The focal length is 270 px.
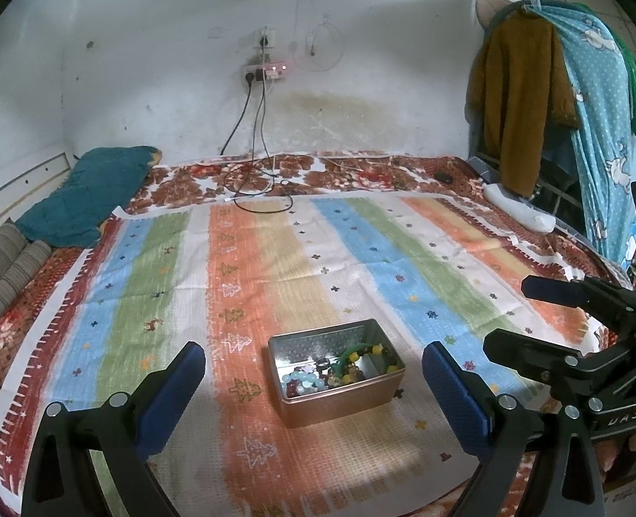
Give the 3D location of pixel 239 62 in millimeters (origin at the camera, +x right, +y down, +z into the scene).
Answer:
(-314, -805, 855)

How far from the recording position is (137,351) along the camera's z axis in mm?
321

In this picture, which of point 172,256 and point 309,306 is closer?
point 309,306

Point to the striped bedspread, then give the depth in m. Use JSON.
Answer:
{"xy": [265, 266], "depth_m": 0.540}

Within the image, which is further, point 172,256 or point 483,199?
point 483,199

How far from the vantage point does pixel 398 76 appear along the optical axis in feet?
3.38

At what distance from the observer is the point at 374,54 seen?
0.95m

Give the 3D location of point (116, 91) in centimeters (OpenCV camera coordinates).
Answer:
(-85.0, -72.8, 74.3)

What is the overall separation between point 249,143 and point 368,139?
0.55 metres

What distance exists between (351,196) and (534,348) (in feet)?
2.90

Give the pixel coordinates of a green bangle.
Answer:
[341, 360]

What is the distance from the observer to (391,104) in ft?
3.64

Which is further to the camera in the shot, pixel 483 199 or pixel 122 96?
pixel 483 199

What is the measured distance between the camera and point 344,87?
102.5cm

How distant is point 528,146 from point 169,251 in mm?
1405

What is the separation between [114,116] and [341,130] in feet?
3.41

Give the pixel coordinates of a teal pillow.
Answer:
(85, 192)

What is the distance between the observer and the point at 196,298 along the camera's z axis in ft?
1.43

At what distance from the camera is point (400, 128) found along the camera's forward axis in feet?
3.92

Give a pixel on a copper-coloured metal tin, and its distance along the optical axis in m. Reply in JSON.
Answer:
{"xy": [344, 402], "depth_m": 0.262}

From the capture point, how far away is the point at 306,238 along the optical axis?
64.6cm
